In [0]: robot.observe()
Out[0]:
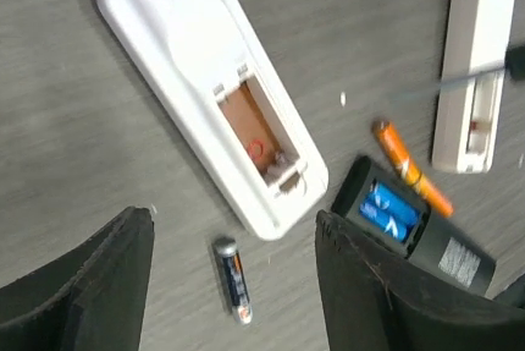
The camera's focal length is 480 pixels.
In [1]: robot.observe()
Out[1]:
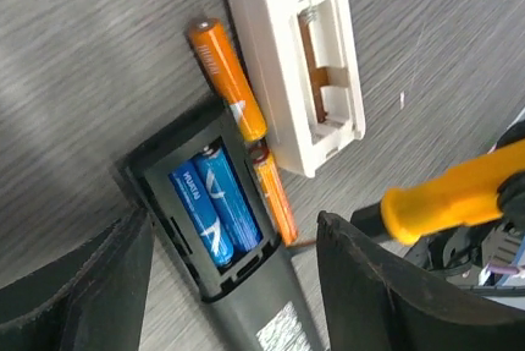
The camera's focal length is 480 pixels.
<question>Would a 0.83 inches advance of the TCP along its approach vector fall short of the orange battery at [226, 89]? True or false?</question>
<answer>true</answer>
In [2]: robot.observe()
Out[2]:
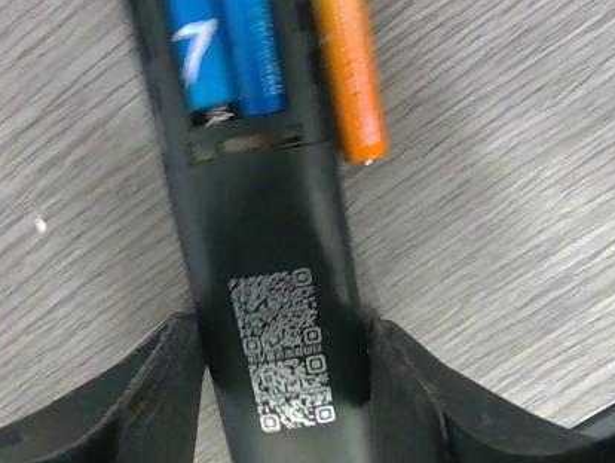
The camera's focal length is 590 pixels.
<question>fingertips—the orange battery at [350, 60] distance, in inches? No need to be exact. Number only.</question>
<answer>3</answer>
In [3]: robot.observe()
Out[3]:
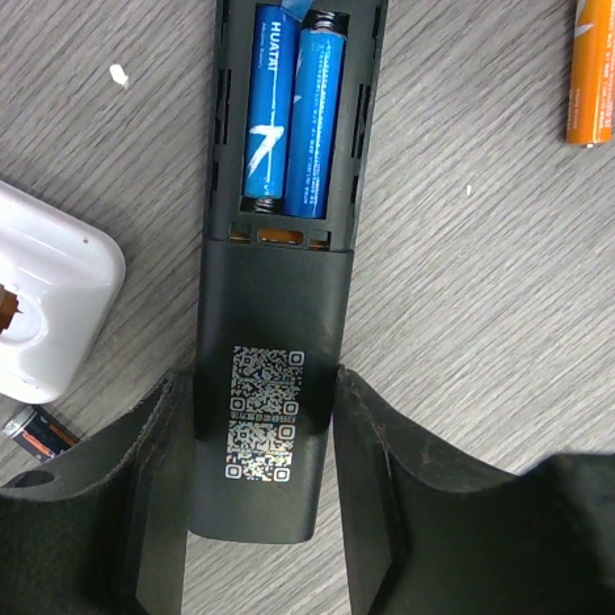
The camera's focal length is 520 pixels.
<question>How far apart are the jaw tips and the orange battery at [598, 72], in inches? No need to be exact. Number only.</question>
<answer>5</answer>
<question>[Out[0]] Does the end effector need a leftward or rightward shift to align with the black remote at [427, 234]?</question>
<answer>right</answer>
